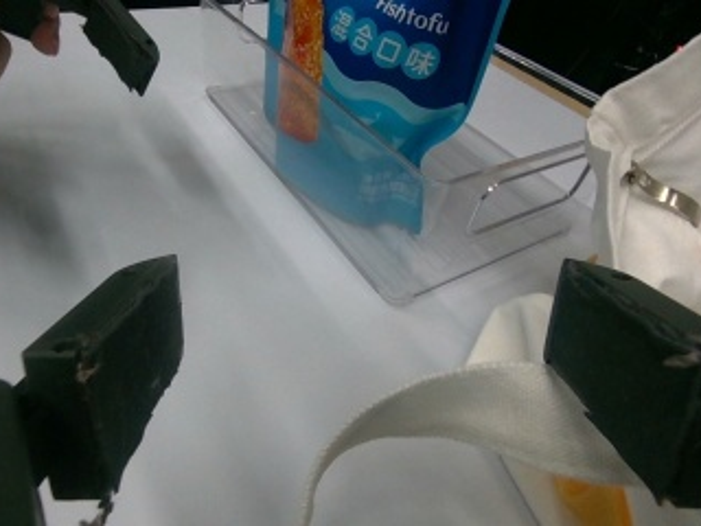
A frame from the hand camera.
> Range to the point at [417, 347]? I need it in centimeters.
about 23.2cm
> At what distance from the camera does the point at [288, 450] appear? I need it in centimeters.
about 18.5cm
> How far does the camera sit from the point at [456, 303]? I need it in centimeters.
about 25.6cm
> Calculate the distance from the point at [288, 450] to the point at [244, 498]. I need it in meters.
about 0.024m
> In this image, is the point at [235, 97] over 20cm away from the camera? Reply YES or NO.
YES
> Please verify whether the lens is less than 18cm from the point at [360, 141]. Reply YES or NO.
NO
